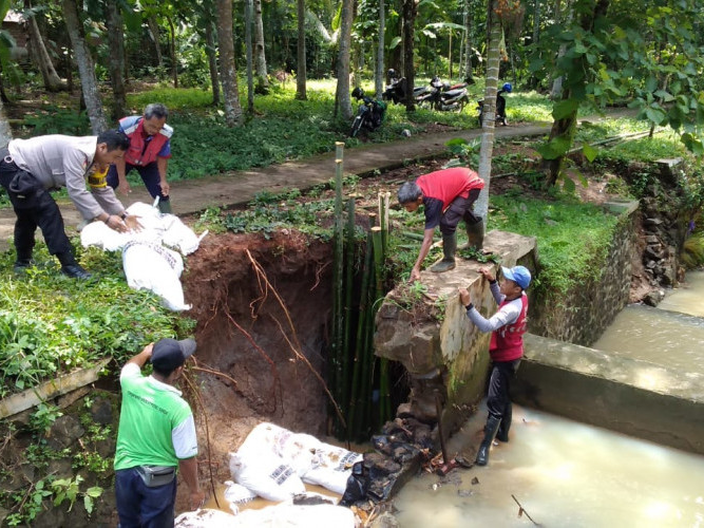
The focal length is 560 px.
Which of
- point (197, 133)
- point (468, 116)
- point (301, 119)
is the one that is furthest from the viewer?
point (468, 116)

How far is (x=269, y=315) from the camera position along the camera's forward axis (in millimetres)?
6467

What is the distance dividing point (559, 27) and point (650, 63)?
49.5 inches

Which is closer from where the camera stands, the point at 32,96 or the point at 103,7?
the point at 103,7

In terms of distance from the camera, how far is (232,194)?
25.4 feet

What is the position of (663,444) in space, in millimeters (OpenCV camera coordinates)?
(2704, 1563, 4849)

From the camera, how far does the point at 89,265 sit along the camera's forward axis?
5200mm

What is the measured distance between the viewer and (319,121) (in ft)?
42.0

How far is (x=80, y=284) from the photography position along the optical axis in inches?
182

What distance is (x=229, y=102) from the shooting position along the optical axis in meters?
11.5

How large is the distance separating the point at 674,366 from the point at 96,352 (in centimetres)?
709

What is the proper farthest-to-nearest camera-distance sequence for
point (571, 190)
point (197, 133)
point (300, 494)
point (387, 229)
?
point (197, 133), point (571, 190), point (387, 229), point (300, 494)

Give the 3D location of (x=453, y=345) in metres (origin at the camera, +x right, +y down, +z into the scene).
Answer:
(0.85, 0.68, 4.68)

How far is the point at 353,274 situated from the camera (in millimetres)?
6258

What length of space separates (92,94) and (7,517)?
7401 millimetres

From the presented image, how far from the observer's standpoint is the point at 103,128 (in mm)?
9262

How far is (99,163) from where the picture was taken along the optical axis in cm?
468

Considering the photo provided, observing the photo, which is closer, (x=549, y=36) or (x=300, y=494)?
(x=300, y=494)

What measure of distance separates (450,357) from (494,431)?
28.0 inches

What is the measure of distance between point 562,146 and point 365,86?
15.8 metres

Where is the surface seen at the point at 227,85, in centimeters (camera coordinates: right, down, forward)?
(-247, -355, 1113)

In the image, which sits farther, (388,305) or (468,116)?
(468,116)

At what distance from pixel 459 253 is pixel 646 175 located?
711cm
